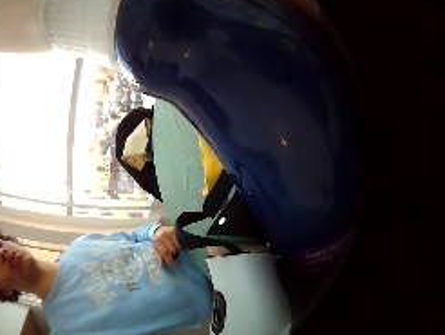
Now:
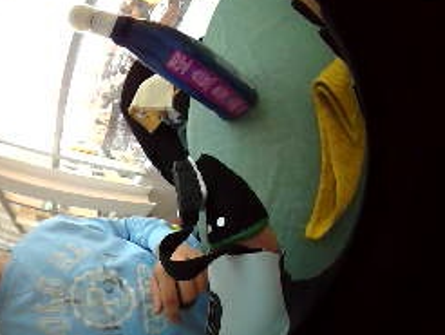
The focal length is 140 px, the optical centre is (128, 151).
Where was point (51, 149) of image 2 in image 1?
[63, 199]
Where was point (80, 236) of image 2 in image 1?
[103, 240]
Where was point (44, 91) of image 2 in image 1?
[51, 150]
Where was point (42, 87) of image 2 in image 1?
[49, 147]
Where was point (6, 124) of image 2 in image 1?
[19, 180]
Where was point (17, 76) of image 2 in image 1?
[26, 140]
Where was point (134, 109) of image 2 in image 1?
[125, 157]
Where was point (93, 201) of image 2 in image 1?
hidden
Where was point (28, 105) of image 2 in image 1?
[38, 163]
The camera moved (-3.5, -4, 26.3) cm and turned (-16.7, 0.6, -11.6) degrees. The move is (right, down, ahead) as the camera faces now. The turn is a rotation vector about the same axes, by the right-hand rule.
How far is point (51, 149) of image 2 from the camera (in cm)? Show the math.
In image 1: (63, 199)
Lens distortion: too large to triangulate
Estimated depth: about 153.0 cm
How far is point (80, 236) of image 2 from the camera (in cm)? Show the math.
In image 1: (103, 240)
Lens distortion: too large to triangulate
Estimated depth: about 30.0 cm
